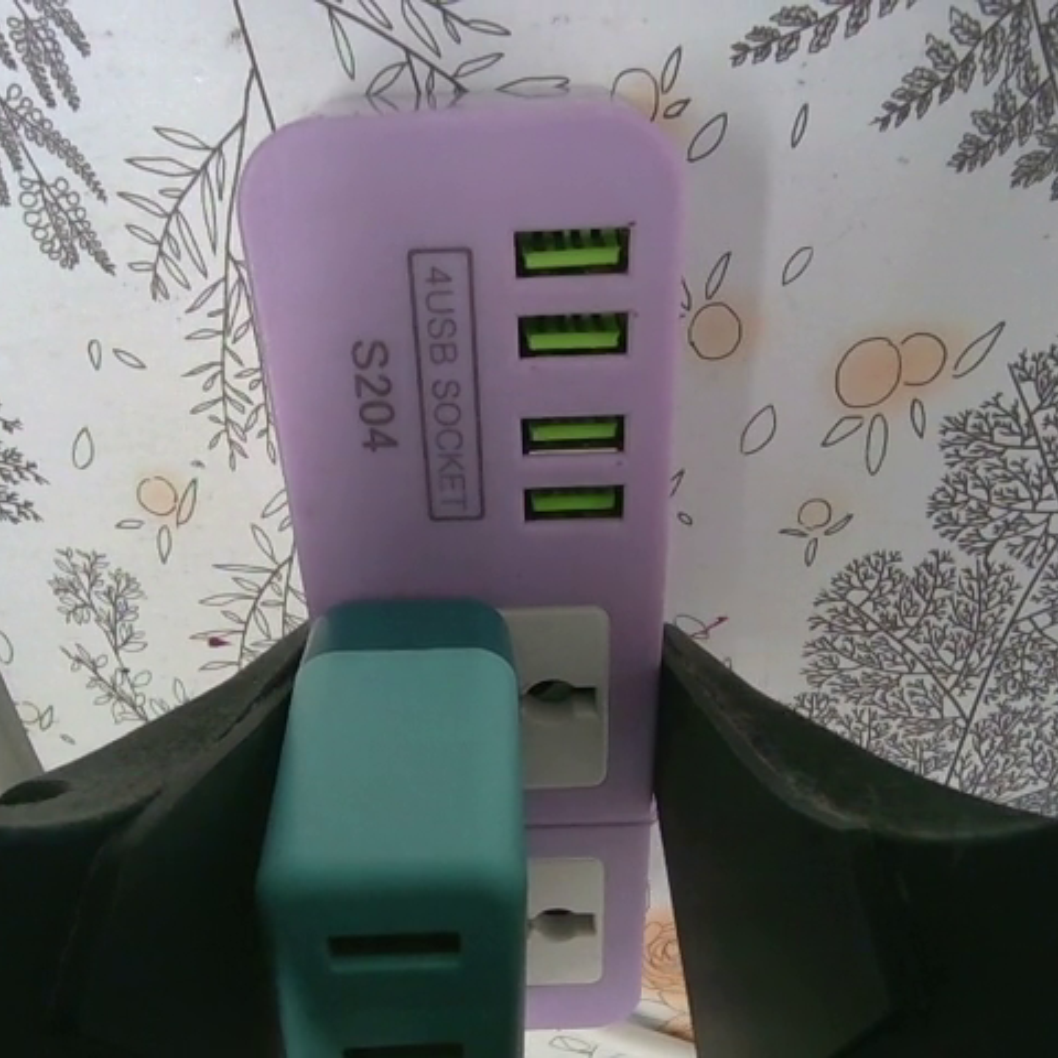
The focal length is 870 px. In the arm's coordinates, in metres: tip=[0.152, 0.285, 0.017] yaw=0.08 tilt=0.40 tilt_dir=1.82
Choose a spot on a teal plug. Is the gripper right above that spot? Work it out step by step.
Teal plug: pixel (391, 887)
Spot straight below the gripper: (494, 636)
Error right in the image ≈ -0.004 m
Error up in the image ≈ 0.015 m (measured parallel to the ground, though from here the point appears below the landing spot)
Image right, in the arm's axes = (cos(yaw), sin(yaw)) = (cos(0.08), sin(0.08)) = (0.997, 0.080)
Image up, in the arm's axes = (-sin(yaw), cos(yaw)) = (-0.080, 0.997)
Move = error right * image right + error up * image up = -0.004 * (0.997, 0.080) + 0.015 * (-0.080, 0.997) = (-0.005, 0.015) m
New position = tip + move = (0.152, 0.285) + (-0.005, 0.015) = (0.147, 0.300) m
Distance to move = sqrt((-0.005)^2 + 0.015^2) = 0.016 m
Lined up (within 0.02 m)? 0.016 < 0.02, so yes
